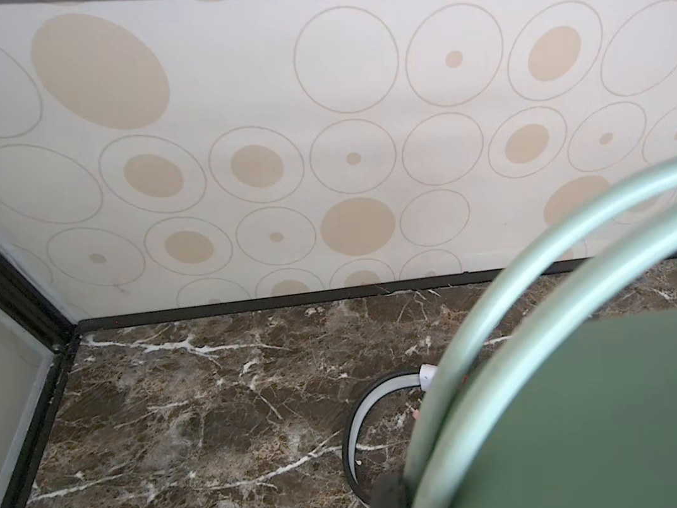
The image puts the surface at (214, 345) at a depth of 62.1 cm.
Seen from the camera, the surface at (448, 238) lies at a depth of 62.9 cm.
The surface at (446, 9) sits 39.3 cm from the camera.
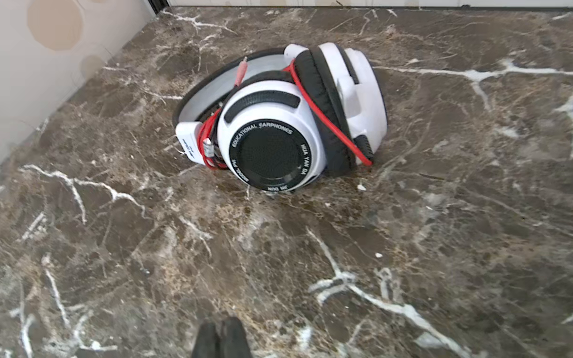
The image puts the surface at (172, 46) at a depth of 53.2 cm.
Seen from the camera, the surface at (293, 13) lies at a depth of 47.9 cm.
The surface at (374, 198) sits 28.2 cm from the camera.
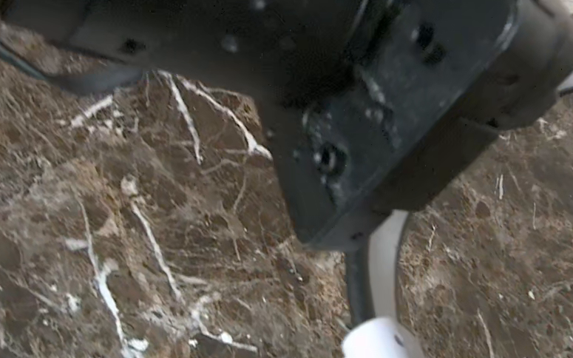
The image puts the surface at (336, 6) at a depth of 9.2 cm.
Seen from the camera, the surface at (306, 40) lies at a depth of 9.4 cm.
The surface at (313, 217) sits 10.9 cm from the camera.
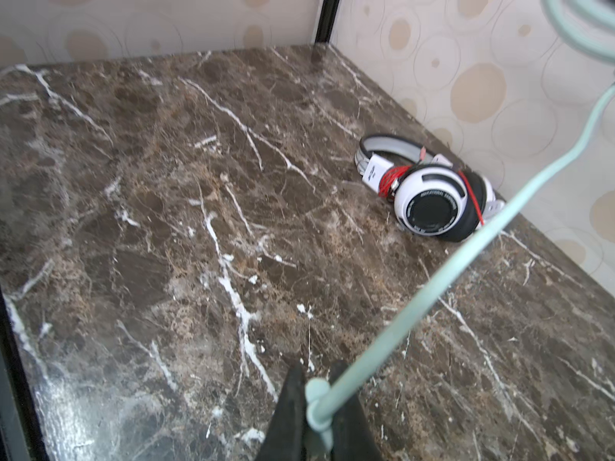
The image puts the surface at (152, 293) at a depth of 27.0 cm.
Seen from the camera, the surface at (200, 160) lies at a depth of 37.4 cm.
The surface at (416, 150) sits 46.9 cm from the camera.
